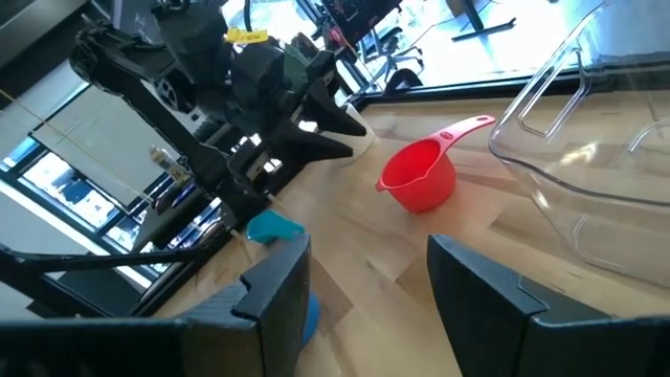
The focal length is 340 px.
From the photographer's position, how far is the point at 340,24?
2.452 meters

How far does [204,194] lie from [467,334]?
0.714 meters

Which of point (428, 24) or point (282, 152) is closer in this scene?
point (282, 152)

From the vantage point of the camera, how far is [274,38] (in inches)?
13.00

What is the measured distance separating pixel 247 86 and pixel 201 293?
1.456 feet

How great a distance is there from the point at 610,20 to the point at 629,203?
0.435ft

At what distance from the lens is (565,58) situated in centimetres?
23.6

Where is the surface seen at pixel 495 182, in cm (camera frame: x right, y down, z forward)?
(15.6, -0.7, 34.0)

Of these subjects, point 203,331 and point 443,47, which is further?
point 443,47

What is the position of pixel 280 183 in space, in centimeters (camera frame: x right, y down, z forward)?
(-13.7, -1.3, 77.1)

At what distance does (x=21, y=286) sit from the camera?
60.0 cm

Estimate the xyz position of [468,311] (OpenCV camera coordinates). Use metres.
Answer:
(0.030, 0.029, 0.079)

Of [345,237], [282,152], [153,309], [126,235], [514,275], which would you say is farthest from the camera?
[126,235]

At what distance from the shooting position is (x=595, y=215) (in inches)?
9.78

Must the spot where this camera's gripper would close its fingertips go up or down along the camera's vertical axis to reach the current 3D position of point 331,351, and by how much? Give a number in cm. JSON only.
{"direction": "down", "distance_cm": 13.4}

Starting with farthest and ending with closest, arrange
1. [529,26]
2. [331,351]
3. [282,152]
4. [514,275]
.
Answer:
[529,26], [282,152], [331,351], [514,275]

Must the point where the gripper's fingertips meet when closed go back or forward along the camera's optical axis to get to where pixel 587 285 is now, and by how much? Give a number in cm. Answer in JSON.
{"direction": "forward", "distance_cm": 10.9}

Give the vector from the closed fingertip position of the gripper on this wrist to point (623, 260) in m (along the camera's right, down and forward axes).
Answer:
(0.170, 0.027, 0.106)

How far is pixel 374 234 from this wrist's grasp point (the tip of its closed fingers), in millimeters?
306

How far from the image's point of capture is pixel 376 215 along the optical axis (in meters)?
0.437

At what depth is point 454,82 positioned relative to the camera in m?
0.548

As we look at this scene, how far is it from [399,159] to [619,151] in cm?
20.4

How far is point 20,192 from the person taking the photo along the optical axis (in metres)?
2.984

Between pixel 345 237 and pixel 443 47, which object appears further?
pixel 443 47

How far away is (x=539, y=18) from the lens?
2.651 metres

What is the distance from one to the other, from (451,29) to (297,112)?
3816 mm

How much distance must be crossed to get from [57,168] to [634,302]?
3.946 metres
